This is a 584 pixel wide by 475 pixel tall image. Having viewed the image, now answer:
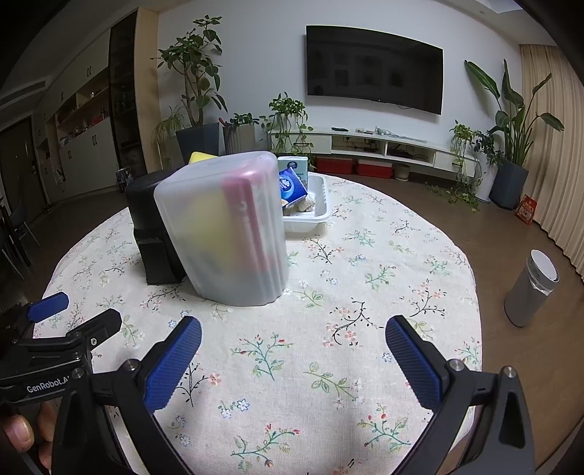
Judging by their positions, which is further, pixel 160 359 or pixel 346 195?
pixel 346 195

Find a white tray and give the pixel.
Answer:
(313, 215)

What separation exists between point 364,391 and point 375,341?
48mm

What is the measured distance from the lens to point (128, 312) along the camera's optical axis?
0.194 metres

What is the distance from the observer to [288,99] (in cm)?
159.7

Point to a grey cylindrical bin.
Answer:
(531, 291)

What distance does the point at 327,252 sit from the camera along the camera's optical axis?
10.85 inches

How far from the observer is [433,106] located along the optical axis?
1.502m

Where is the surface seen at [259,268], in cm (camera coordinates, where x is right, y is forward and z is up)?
(-2.8, 18.7, -1.2)

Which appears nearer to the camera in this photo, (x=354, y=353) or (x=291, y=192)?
(x=354, y=353)

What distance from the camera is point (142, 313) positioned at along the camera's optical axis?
19.6 cm

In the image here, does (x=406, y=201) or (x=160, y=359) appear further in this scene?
(x=406, y=201)

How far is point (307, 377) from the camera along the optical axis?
0.496ft

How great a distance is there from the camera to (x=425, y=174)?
6.318 ft

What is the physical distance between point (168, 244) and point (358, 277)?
0.210 metres

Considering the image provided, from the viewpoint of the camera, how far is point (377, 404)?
0.129 meters

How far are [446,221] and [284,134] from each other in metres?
1.405

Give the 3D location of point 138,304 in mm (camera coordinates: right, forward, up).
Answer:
(-174, 205, -57)

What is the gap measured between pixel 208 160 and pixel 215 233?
0.308 ft
